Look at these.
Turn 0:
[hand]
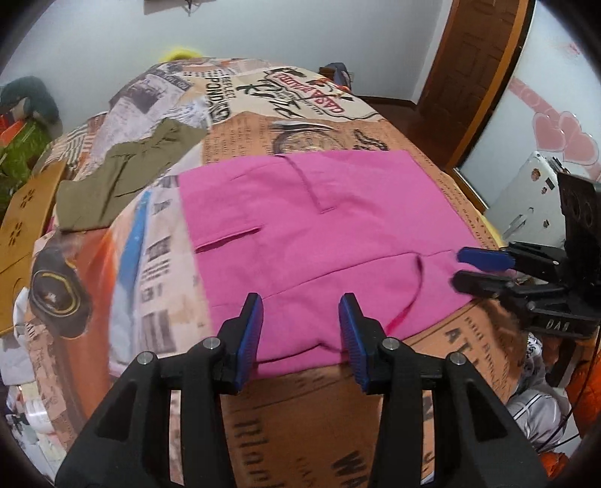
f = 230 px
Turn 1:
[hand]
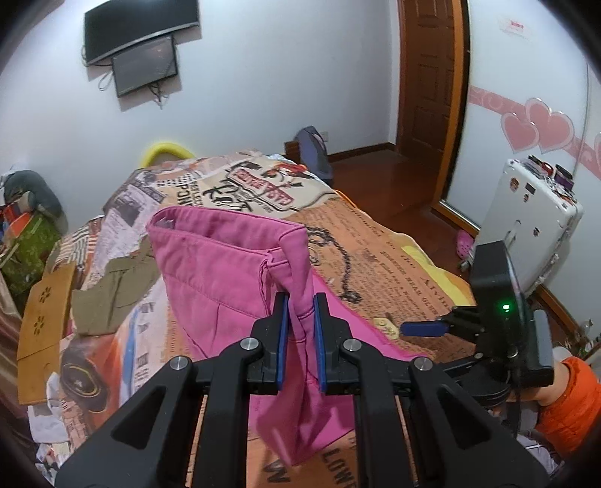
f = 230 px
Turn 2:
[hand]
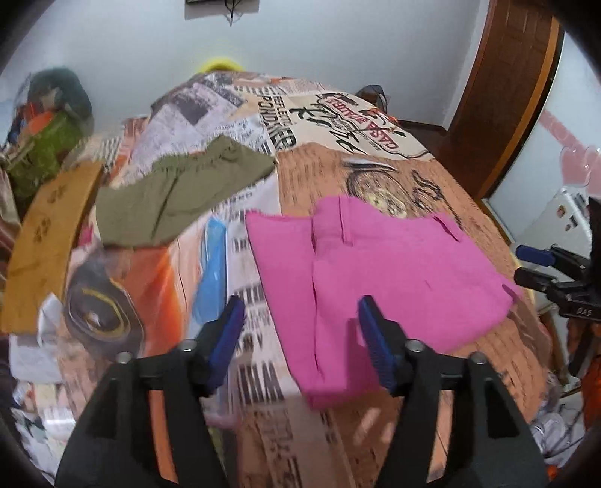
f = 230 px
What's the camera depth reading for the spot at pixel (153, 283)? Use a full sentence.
The camera's distance to the spot at pixel (153, 283) comes out to 9.3 inches.

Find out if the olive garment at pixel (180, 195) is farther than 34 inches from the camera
No.

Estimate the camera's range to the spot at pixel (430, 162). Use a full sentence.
Judging by eye, the spot at pixel (430, 162) is 16.9 inches from the camera.

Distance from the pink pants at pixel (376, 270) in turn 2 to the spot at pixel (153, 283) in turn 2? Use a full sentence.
The straight-line distance between the spot at pixel (153, 283) in turn 2 and the pink pants at pixel (376, 270) in turn 2 is 9.7 inches.

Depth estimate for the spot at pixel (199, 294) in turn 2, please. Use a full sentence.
The spot at pixel (199, 294) in turn 2 is at a depth of 7.6 inches.

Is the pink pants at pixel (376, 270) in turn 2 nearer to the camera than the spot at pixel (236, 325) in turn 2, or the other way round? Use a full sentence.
Looking at the spot at pixel (236, 325) in turn 2 and the pink pants at pixel (376, 270) in turn 2, what sits nearer the lens is the spot at pixel (236, 325) in turn 2.

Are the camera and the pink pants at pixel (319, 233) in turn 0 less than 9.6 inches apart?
Yes.

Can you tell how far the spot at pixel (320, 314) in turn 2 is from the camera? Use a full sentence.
The camera sees the spot at pixel (320, 314) in turn 2 at a depth of 6.1 inches.

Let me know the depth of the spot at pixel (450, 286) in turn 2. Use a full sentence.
Along the camera's viewing axis, the spot at pixel (450, 286) in turn 2 is 6.5 inches out.

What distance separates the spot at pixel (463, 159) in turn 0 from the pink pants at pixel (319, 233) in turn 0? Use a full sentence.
Between the spot at pixel (463, 159) in turn 0 and the pink pants at pixel (319, 233) in turn 0, the distance is 58.3 inches.

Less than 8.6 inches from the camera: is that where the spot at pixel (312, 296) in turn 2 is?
Yes.

